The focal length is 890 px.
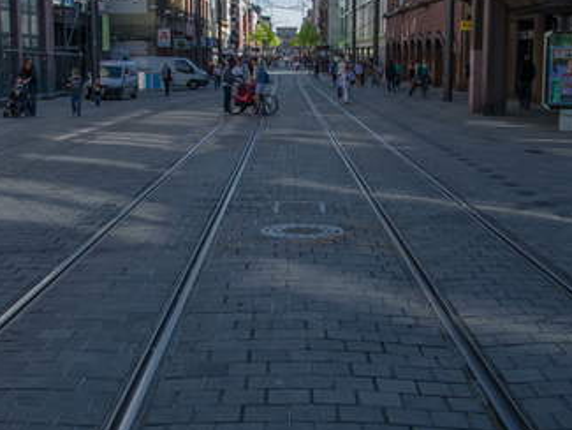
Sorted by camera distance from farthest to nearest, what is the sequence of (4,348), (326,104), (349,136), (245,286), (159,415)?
1. (326,104)
2. (349,136)
3. (245,286)
4. (4,348)
5. (159,415)

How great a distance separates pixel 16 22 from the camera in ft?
125

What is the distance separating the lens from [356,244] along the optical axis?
8.12m

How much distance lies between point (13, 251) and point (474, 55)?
22.9 meters

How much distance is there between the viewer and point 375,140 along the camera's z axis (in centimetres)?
1897

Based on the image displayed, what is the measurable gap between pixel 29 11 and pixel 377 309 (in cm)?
3762

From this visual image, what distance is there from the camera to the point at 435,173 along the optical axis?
13.4 meters

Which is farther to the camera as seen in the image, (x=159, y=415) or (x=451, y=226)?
(x=451, y=226)

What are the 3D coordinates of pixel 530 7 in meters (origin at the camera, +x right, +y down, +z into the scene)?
(7.16, -6.06, 25.84)

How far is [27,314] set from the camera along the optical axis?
5.83 m

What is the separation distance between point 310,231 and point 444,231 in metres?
1.32

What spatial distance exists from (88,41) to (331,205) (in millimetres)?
43714

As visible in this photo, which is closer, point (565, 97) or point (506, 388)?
point (506, 388)

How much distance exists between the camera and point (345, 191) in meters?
11.4

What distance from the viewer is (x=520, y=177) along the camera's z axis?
1316 cm

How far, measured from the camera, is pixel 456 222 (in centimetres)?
923

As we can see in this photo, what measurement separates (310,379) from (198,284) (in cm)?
214

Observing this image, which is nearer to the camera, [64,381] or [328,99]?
[64,381]

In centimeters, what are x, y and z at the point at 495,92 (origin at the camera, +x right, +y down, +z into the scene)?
(653, -382, 2761)

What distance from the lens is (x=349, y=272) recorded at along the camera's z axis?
703 cm

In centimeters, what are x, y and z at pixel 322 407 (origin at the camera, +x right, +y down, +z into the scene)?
(18, 92, 427)

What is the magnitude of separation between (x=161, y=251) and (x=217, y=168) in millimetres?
6090

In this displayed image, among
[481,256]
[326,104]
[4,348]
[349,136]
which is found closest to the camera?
[4,348]
